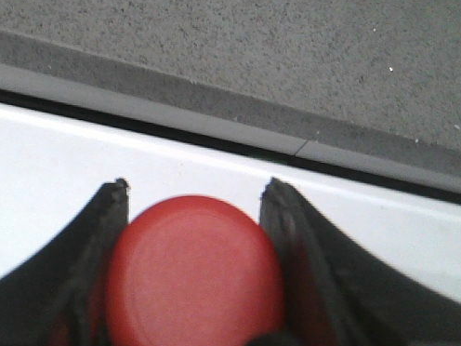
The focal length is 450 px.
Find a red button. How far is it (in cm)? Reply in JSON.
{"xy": [195, 282], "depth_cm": 9.4}
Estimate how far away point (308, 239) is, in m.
0.09
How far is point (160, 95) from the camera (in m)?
0.40
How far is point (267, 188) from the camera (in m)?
0.12
